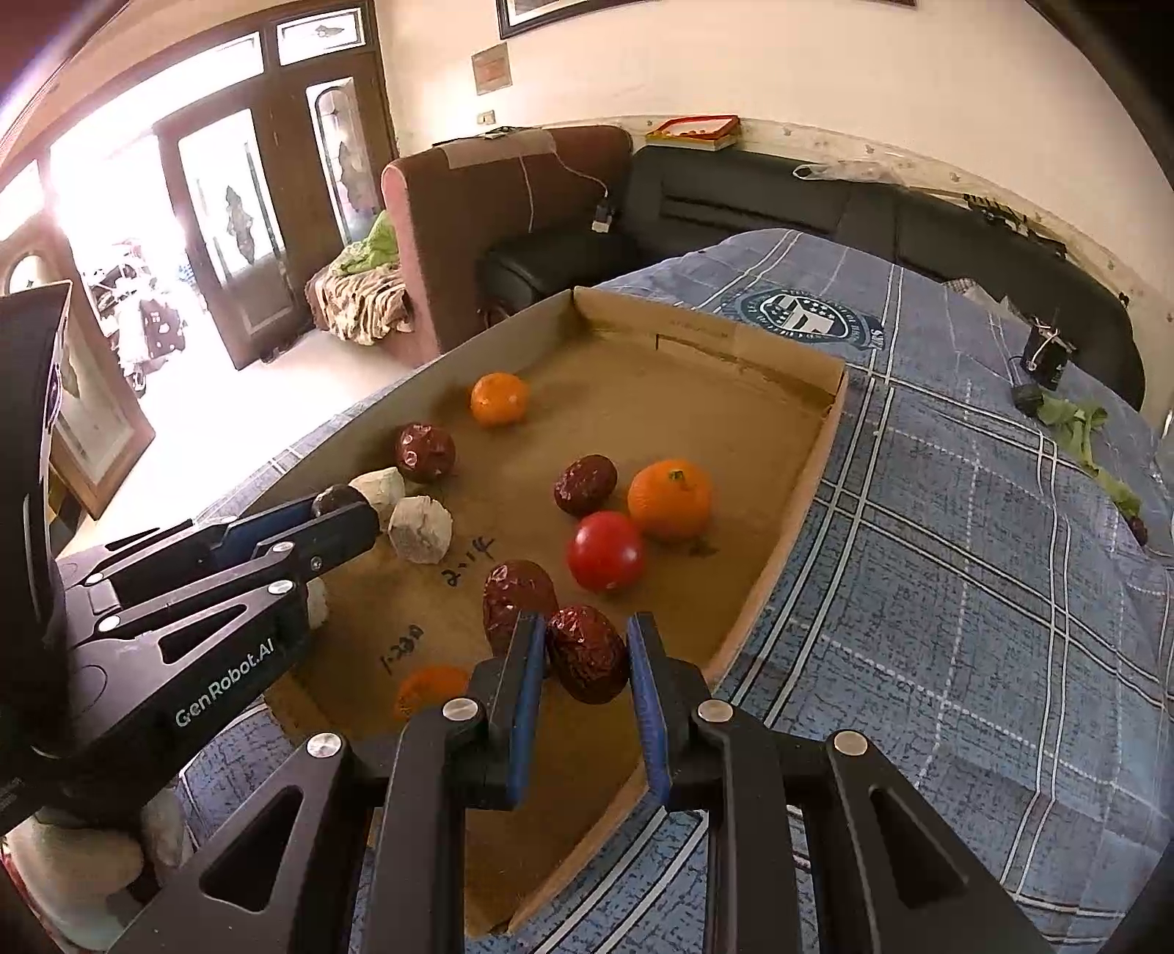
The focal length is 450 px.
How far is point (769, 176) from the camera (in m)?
0.989
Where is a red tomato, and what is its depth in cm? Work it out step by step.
Location: (606, 551)
Endpoints: (605, 511), (605, 593)
Span in pixels = 593 - 511 = 82 px
True span ≈ 3.0 cm
Distance = focal length · true span / span in pixels = 450 · 3.0 / 82 = 16.5 cm
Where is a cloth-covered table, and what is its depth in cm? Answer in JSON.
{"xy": [954, 588], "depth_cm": 15.6}
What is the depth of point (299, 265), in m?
2.265
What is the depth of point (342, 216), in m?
2.313
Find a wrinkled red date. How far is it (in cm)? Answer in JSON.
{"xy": [588, 657], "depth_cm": 11.1}
